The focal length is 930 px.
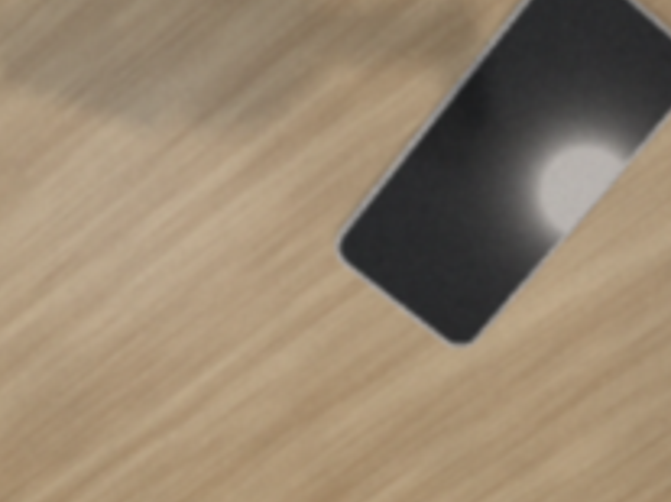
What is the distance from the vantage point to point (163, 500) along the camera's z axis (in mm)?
433

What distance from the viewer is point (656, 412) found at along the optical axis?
39.8 centimetres

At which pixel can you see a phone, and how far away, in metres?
(520, 150), 0.374 metres

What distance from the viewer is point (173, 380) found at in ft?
1.378

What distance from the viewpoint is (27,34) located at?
396 millimetres

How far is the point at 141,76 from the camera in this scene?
39.4cm

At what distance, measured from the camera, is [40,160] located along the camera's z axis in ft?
1.333
